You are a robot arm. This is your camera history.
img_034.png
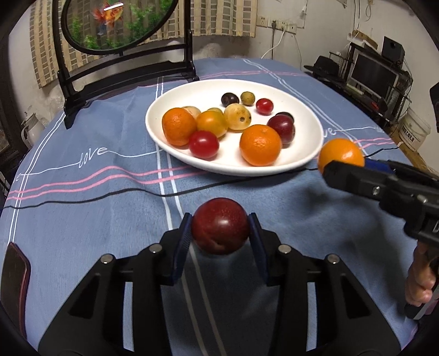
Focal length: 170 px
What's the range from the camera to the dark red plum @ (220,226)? The dark red plum @ (220,226) sits about 10.1cm away.
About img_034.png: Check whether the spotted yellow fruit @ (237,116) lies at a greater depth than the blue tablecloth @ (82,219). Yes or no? yes
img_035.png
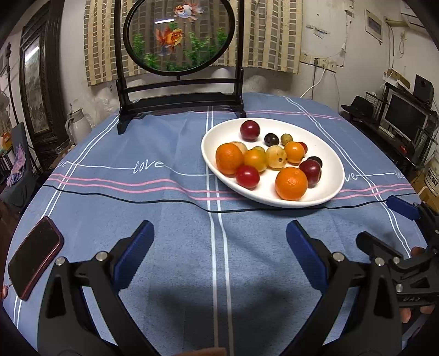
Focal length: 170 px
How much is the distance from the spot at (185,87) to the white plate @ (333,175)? Roughly 104.9cm in a straight line.
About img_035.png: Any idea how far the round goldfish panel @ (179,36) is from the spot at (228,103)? roughly 25.0cm
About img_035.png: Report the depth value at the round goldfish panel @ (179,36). Maybe 32.3cm.
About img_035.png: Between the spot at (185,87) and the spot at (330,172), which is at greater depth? That would be the spot at (185,87).
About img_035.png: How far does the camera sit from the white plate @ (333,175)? Its depth is about 24.3cm.
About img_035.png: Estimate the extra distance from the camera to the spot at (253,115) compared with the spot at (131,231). About 27.1cm.
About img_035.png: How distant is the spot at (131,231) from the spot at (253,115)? About 41.9cm.
